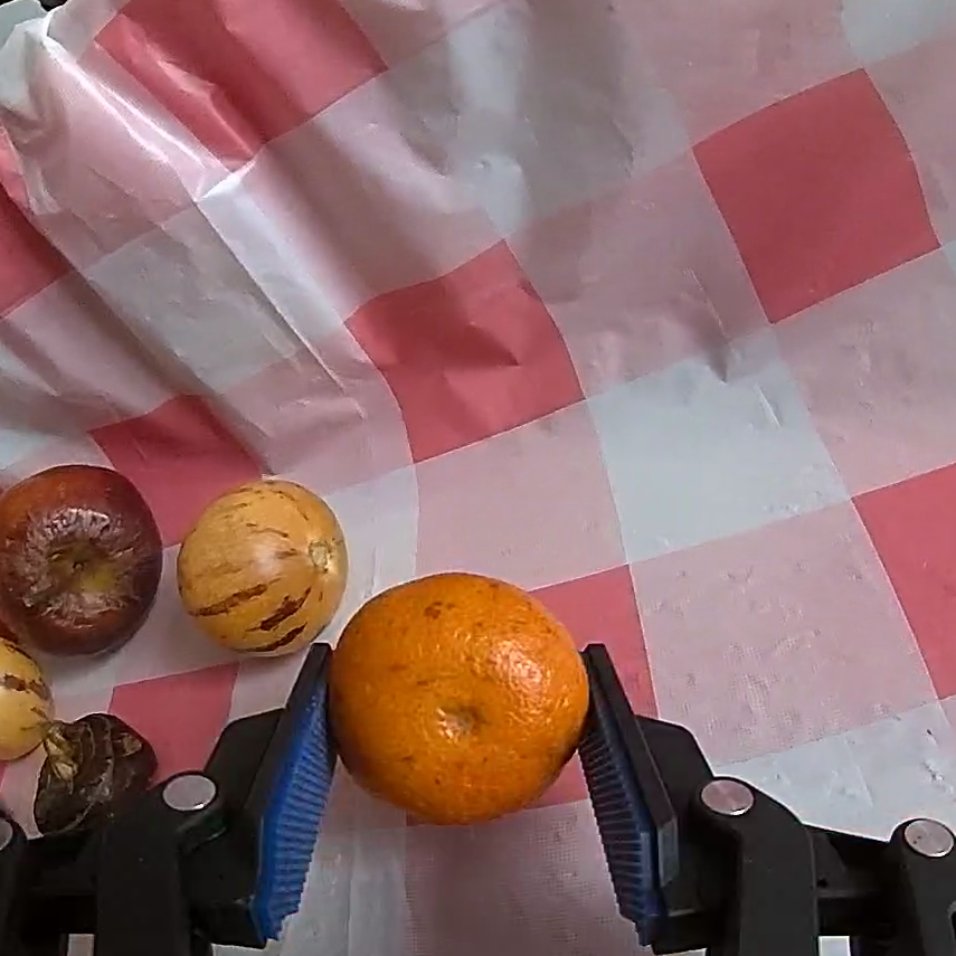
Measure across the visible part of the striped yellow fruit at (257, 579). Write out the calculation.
True size ~ 4.5 cm
Edge pixels: (216, 642), (314, 495)
Size in the image = sqrt((314 - 216)**2 + (642 - 495)**2) = 177 px
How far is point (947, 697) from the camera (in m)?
0.104
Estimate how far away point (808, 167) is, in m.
0.144
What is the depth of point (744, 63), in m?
0.130
